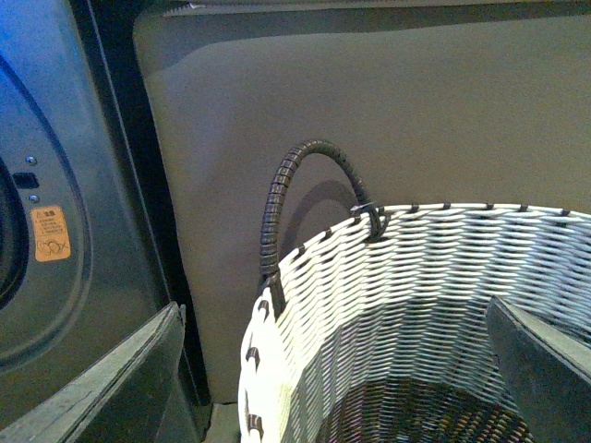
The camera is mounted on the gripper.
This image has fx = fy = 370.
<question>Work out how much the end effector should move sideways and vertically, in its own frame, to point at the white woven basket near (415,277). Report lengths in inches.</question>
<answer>right by 4.7 and down by 6.8</answer>
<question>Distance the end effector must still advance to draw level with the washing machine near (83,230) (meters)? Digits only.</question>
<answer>0.235</answer>
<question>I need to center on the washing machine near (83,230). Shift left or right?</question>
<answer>left</answer>
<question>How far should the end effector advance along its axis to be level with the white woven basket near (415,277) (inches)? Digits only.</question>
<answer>9.3</answer>
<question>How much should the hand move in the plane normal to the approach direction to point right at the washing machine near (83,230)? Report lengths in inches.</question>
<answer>left by 8.6 and down by 4.5</answer>
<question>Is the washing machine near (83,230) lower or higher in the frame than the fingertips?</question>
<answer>higher</answer>
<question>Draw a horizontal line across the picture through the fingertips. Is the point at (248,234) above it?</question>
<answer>yes</answer>
